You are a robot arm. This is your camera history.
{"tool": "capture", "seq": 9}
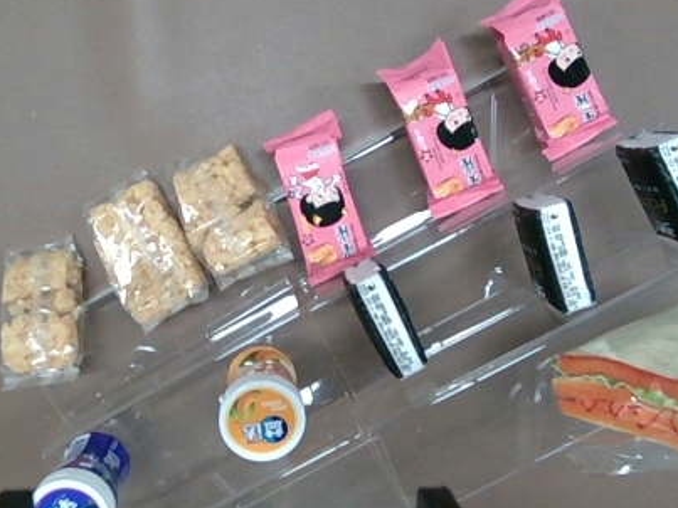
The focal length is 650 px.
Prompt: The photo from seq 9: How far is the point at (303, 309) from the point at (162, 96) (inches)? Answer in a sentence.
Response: The distance is about 8.5 in.

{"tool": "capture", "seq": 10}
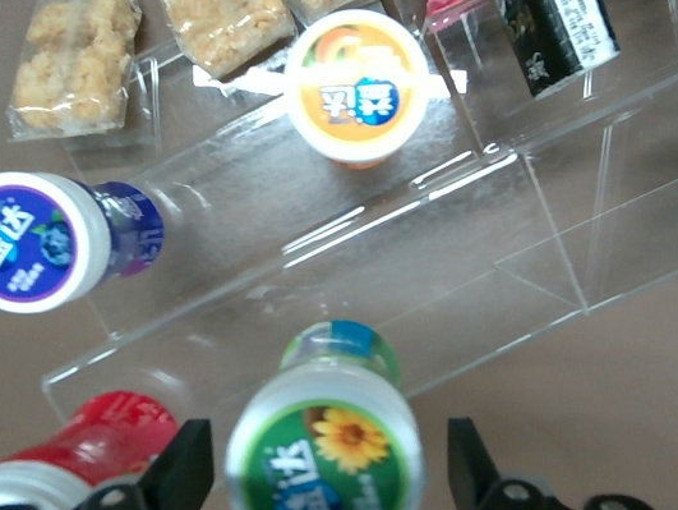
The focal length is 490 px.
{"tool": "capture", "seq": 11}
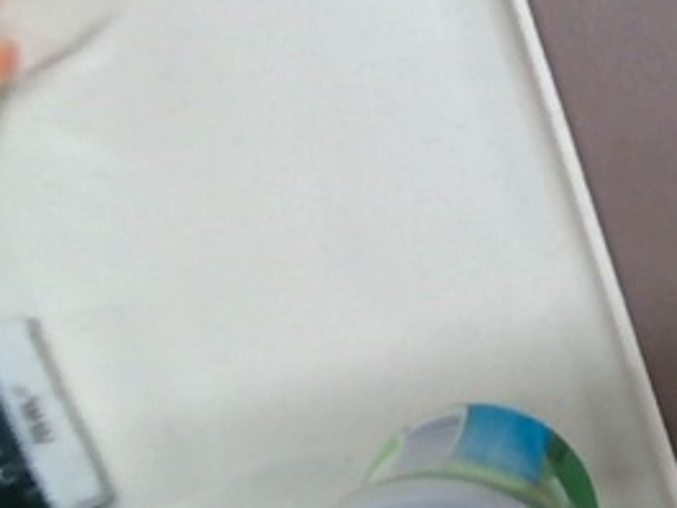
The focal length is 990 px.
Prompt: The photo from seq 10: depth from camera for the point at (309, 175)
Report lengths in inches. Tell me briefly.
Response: Around 13.9 in.

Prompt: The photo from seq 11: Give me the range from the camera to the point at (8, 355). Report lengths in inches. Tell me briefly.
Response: Around 10.9 in.

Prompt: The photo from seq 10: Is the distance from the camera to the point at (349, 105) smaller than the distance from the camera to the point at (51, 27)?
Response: Yes

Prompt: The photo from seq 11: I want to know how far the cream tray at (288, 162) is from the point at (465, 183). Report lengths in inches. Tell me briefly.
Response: Best guess: 1.8 in.

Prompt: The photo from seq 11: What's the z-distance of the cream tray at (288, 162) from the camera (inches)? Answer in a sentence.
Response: It's 10.3 in away.

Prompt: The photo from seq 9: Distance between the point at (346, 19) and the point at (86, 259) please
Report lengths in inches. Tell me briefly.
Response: Somewhere around 11.8 in.

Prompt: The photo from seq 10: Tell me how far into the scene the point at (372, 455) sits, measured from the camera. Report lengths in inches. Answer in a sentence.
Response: Its depth is about 5.1 in.

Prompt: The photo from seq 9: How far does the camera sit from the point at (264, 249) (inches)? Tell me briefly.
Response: Maybe 19.8 in.

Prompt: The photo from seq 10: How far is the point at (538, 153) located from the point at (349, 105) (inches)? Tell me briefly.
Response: 8.4 in

